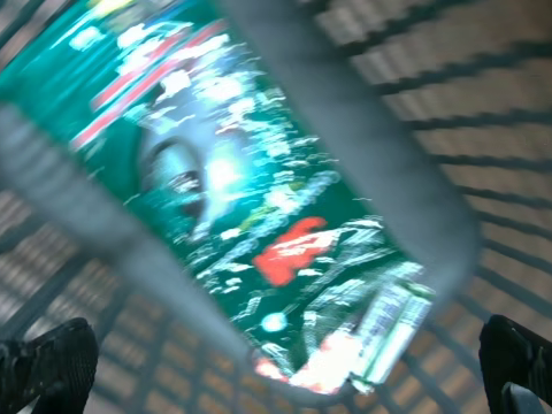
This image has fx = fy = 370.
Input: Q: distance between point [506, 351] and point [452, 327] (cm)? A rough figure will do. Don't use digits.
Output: Twenty-five centimetres
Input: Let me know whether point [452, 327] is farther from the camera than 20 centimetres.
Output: Yes
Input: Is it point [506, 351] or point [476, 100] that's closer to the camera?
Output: Point [506, 351]
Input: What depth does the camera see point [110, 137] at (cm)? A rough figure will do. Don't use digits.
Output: Twenty-four centimetres
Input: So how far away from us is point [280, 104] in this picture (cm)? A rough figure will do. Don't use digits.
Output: Twenty-six centimetres
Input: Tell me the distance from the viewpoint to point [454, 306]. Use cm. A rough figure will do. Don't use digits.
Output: Thirty-one centimetres
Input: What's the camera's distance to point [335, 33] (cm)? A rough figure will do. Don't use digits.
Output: Twenty-five centimetres
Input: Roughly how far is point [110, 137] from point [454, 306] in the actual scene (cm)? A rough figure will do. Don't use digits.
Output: Twenty-nine centimetres
